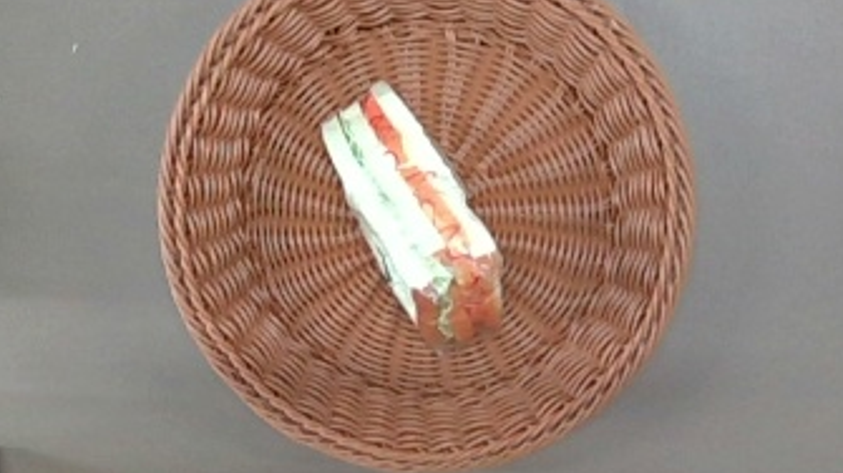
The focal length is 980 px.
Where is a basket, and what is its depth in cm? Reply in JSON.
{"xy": [600, 348], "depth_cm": 56.7}
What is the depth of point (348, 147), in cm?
54.1
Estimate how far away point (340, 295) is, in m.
0.586
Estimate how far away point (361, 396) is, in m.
0.587
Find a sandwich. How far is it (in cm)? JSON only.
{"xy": [411, 212], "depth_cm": 49.3}
